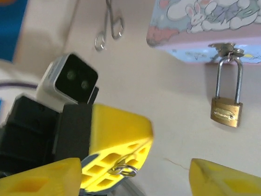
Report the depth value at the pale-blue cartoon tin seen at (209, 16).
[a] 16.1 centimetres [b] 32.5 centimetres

[a] 16.1 centimetres

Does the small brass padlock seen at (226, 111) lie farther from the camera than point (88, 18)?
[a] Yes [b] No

[b] No

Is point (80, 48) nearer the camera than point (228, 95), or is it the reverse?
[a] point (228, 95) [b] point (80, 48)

[a] point (228, 95)

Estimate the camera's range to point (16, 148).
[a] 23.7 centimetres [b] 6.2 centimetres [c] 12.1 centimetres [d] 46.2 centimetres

[c] 12.1 centimetres

